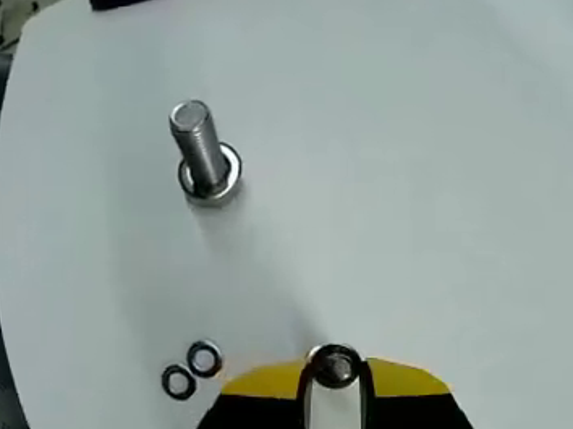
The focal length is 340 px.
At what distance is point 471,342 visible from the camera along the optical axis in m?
0.17

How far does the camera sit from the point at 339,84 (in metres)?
0.23

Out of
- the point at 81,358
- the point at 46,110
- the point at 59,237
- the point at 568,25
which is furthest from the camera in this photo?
the point at 568,25

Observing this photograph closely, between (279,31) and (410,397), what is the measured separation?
0.28 m

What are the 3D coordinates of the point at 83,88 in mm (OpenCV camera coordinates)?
(-175, -105, 239)

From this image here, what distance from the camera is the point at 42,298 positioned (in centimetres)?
17.4

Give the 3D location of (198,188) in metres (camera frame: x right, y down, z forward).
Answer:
(-0.049, -0.014, 0.185)

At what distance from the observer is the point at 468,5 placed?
0.968 feet

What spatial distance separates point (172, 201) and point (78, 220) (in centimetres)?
6.9

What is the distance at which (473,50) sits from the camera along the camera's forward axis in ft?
0.85

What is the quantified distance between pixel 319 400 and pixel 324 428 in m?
0.02

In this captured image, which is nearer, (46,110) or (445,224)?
(445,224)

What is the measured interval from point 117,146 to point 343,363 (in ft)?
0.65

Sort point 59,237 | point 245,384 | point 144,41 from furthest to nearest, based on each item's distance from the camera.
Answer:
1. point 144,41
2. point 59,237
3. point 245,384

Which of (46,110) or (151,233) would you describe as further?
(46,110)

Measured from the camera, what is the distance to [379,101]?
0.751ft

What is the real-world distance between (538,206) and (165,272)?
25.1 cm

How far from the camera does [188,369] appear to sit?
162 millimetres

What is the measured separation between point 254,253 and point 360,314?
0.07 meters

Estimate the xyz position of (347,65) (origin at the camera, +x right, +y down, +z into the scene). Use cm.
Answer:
(4.5, -11.5, 24.3)

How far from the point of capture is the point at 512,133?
222mm

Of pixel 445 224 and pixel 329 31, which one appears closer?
pixel 445 224

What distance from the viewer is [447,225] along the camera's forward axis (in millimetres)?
192
